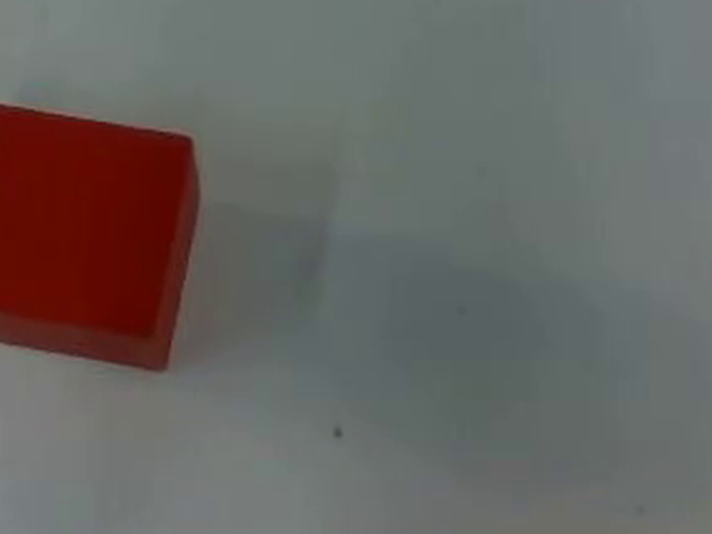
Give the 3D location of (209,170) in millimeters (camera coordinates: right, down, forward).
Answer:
(-38, -25, 390)

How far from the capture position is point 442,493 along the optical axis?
371 millimetres

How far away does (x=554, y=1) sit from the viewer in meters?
0.408

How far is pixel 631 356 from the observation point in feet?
1.256

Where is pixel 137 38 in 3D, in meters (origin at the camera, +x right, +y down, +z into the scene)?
(-0.058, -0.061, 0.398)

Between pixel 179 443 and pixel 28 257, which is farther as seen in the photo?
pixel 179 443

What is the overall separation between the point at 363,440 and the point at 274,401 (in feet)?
0.079

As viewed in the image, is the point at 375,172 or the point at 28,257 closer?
the point at 28,257

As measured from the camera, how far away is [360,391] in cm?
37.6

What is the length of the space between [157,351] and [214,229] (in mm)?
50

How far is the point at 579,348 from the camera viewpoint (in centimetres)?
38.3

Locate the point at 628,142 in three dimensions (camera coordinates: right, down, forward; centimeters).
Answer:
(7.0, -3.2, 39.8)

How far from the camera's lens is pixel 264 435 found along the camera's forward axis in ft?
1.221

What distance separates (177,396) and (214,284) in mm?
30

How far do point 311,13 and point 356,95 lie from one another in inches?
1.03

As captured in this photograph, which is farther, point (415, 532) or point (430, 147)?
point (430, 147)

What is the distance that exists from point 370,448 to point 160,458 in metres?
0.052

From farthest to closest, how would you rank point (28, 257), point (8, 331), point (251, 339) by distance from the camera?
point (251, 339)
point (8, 331)
point (28, 257)

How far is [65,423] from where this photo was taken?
14.57 inches

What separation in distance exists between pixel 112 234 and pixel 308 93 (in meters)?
0.087

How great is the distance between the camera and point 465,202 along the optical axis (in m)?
0.391

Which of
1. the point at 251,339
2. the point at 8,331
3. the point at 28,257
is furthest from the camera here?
the point at 251,339

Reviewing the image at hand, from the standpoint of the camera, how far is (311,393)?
1.232 feet
